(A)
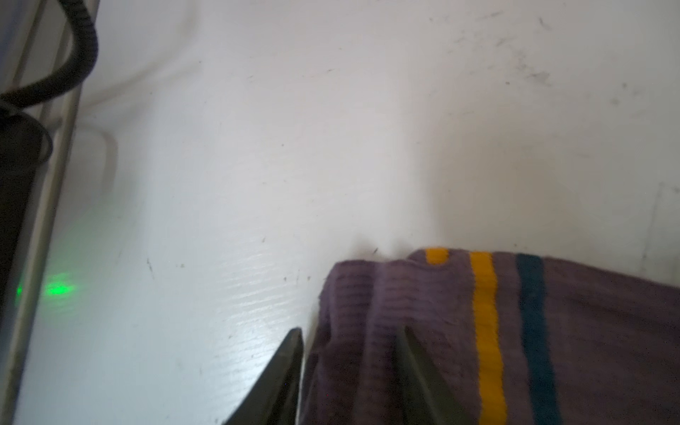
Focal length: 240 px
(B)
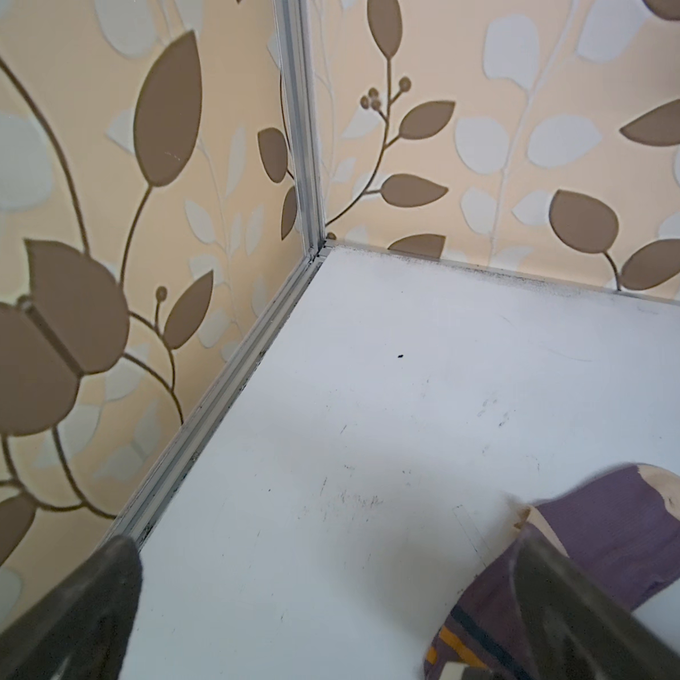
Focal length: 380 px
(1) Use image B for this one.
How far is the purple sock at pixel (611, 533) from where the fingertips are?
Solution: Around 389 mm, I'd say.
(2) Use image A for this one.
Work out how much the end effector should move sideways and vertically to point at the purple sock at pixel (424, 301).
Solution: Go 31 mm right and 13 mm up.
